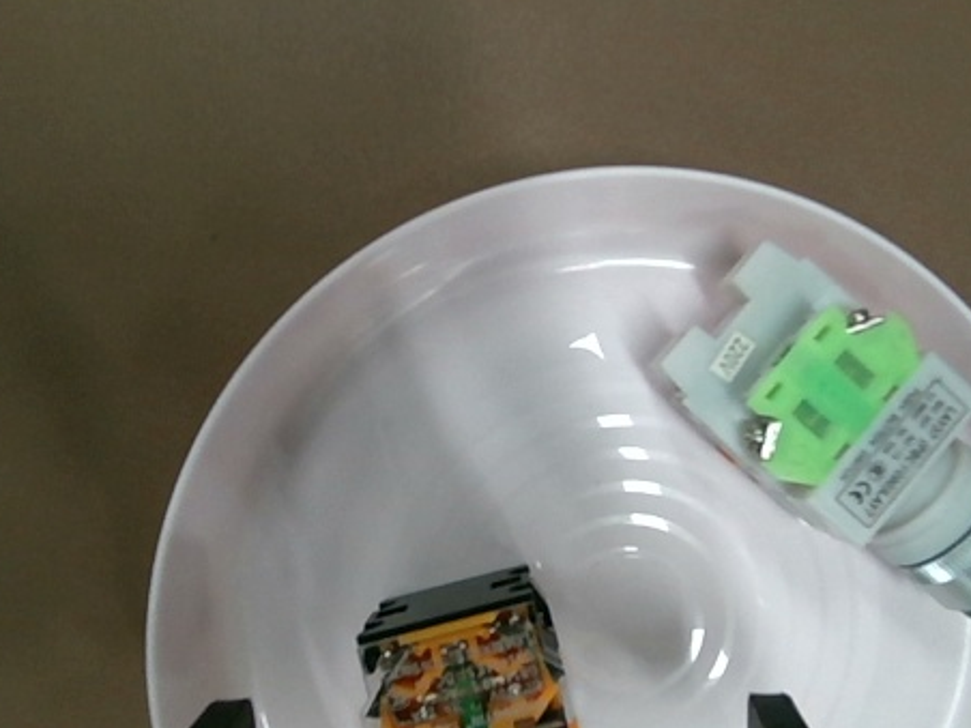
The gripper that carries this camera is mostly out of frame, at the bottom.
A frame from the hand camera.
How far are the tips of the gripper jaws from the switch seen at column 858, row 432 (inches)? 3.4
